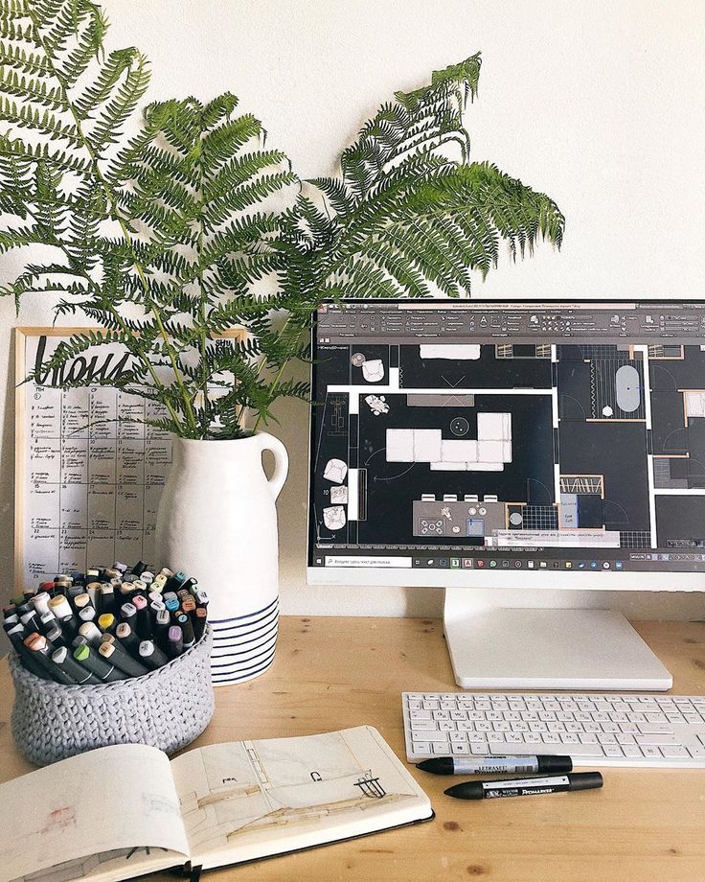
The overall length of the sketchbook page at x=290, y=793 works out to 8.1 inches.
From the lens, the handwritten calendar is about 51.8 inches away.
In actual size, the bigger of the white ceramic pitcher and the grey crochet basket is the white ceramic pitcher.
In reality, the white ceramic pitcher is 5.1 inches wide.
